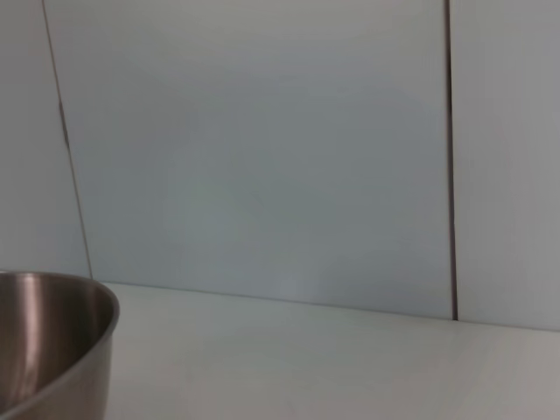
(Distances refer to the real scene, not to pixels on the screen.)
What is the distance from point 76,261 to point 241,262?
0.224 meters

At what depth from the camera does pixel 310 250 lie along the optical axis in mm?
482

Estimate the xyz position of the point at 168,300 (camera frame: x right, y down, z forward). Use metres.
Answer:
(-0.120, 0.091, 0.541)

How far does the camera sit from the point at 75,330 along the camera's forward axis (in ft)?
0.998

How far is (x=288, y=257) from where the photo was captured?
0.494 metres

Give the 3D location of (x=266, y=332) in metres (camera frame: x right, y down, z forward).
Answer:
(-0.016, 0.102, 0.448)

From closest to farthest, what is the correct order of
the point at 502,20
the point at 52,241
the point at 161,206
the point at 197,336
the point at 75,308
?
1. the point at 75,308
2. the point at 502,20
3. the point at 197,336
4. the point at 161,206
5. the point at 52,241

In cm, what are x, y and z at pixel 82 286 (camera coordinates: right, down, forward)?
(-11.4, 4.2, 29.8)

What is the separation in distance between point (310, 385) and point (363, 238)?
0.144m

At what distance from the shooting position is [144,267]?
1.898 feet

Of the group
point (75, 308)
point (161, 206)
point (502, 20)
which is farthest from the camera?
point (161, 206)

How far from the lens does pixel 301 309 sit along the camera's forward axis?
0.489 metres

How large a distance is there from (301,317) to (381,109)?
19.2 centimetres

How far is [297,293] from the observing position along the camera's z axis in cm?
50.1

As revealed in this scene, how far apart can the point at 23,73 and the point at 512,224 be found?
51.4 centimetres

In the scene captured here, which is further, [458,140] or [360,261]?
[360,261]

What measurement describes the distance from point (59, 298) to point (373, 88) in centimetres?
26.9

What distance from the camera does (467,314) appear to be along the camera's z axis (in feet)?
1.429

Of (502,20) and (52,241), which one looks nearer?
(502,20)

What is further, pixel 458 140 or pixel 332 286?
pixel 332 286

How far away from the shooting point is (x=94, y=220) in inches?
23.29

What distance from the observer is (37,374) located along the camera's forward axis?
0.313 m

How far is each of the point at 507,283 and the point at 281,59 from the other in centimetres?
25.5
